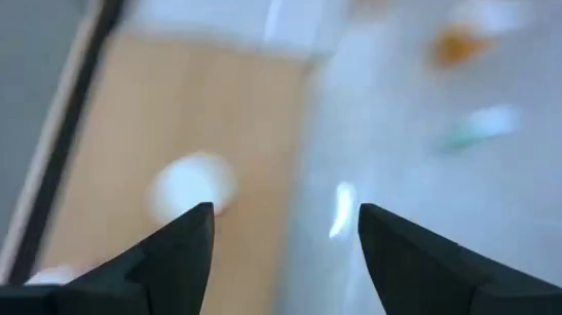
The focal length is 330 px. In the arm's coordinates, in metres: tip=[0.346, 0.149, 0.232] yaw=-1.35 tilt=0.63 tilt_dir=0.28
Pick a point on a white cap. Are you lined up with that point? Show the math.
White cap: at (194, 186)
Where the gripper would land if lowered straight down: (280, 241)
Offset right in the picture ≈ -0.062 m
Offset up in the picture ≈ 0.035 m
Picture right, in the arm's axes = (cos(yaw), sin(yaw)) = (cos(-1.35), sin(-1.35)) = (0.219, -0.976)
Picture up, in the arm's axes = (-sin(yaw), cos(yaw)) = (0.976, 0.219)
Move = offset right × picture right + offset up × picture up = -0.062 × (0.219, -0.976) + 0.035 × (0.976, 0.219) = (0.021, 0.068) m
New position = tip + move = (0.346, 0.149) + (0.021, 0.068) = (0.367, 0.217) m
Length of the move = √(0.021² + 0.068²) = 0.071 m
Lined up (within 0.02 m)? 0.071 ≥ 0.02, so no
